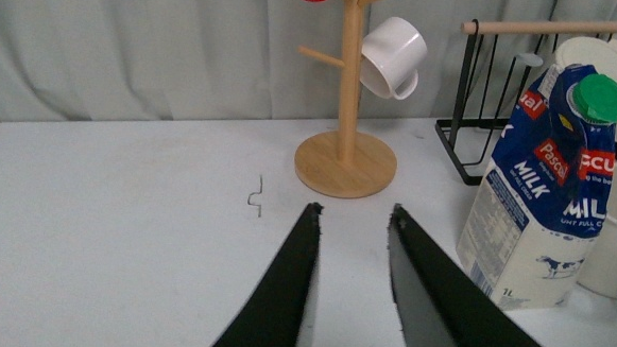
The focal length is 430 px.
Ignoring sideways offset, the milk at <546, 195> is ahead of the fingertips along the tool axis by 6.1 in.
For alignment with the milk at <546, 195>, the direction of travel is right.
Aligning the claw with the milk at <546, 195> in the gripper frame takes 6.4 in to the right and 5.1 in down.
